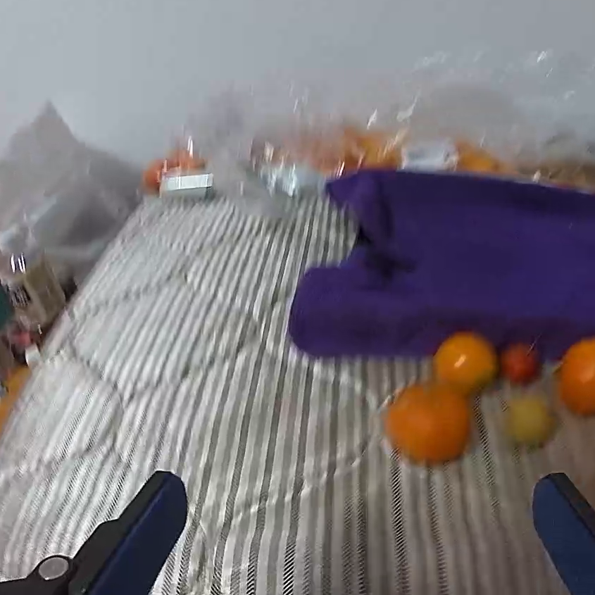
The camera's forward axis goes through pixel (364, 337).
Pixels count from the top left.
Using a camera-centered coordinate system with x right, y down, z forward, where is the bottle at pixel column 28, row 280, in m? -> (-0.352, -0.078, 0.355)
